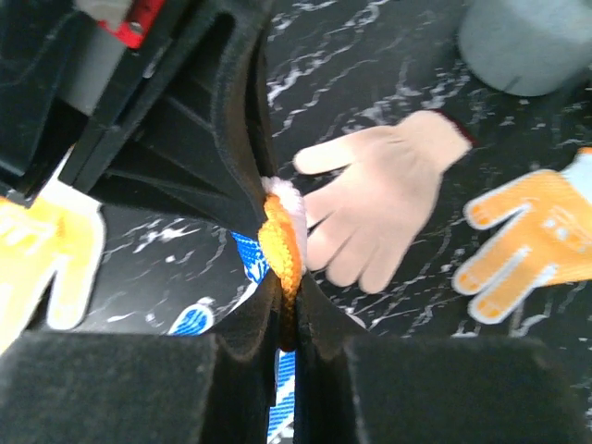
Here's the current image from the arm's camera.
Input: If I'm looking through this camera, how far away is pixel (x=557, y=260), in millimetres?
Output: Depth: 342 millimetres.
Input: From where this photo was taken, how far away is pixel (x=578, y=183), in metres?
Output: It's about 0.375 metres away.
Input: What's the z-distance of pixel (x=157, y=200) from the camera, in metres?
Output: About 0.143 metres.
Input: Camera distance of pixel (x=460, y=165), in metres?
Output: I'd estimate 0.387 metres.
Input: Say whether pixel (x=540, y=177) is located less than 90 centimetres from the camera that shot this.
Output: yes
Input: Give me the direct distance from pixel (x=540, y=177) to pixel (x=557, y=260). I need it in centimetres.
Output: About 9.2 centimetres, straight-line.
